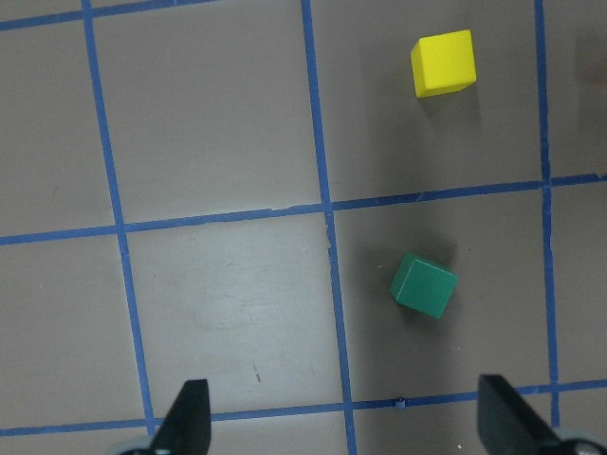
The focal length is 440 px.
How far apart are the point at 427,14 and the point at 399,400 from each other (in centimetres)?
43.4

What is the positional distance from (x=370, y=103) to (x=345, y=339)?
270mm

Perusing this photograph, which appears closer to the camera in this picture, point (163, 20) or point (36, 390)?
point (163, 20)

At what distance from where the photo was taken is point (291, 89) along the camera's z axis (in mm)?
482

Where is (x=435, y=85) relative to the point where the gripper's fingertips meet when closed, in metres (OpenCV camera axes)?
(0.114, -0.198, 0.269)

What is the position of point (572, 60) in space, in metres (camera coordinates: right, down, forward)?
(0.285, -0.181, 0.468)

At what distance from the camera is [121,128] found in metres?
0.494

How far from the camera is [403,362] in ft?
1.687

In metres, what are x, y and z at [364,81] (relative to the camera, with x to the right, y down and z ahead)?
(0.064, -0.161, 0.478)

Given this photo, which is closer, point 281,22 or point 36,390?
point 281,22

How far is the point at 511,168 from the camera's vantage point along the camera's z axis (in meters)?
0.484

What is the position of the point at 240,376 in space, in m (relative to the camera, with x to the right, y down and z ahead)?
(-0.078, 0.176, 0.524)

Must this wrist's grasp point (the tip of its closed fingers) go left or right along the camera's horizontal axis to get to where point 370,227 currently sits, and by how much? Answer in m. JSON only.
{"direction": "right", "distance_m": 0.060}

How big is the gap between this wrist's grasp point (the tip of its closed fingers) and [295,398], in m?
0.393

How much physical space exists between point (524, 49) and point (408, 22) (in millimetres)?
127

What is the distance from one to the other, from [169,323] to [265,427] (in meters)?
0.171

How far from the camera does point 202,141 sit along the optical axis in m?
0.492

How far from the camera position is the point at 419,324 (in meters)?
0.508

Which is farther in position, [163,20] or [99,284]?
[99,284]

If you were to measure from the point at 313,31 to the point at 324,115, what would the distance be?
8.9 cm

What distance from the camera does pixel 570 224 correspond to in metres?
0.488

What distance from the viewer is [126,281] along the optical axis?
0.515 meters

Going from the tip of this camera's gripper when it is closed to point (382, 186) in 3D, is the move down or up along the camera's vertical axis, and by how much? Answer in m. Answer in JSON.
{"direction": "up", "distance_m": 0.106}

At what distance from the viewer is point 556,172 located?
1.582ft

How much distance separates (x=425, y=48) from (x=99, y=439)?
582 mm
